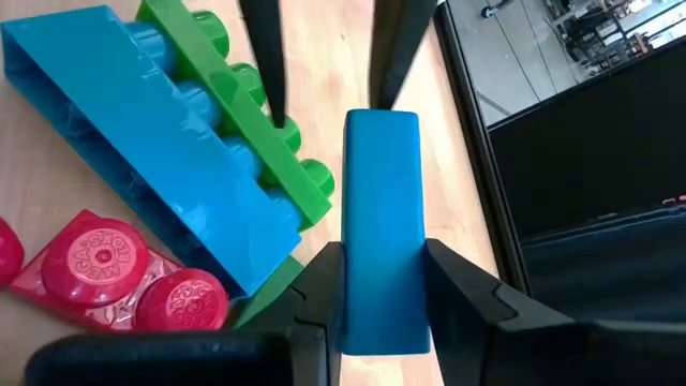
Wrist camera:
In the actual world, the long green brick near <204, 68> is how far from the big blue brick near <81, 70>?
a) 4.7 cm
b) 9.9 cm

a

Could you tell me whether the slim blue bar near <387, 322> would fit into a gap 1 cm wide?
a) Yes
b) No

b

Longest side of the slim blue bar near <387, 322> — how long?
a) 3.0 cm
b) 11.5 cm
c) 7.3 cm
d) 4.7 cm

c

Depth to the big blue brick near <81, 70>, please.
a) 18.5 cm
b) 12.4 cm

b

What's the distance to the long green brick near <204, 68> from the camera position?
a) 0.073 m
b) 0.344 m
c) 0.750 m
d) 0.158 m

d

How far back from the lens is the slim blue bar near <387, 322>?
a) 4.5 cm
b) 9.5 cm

b

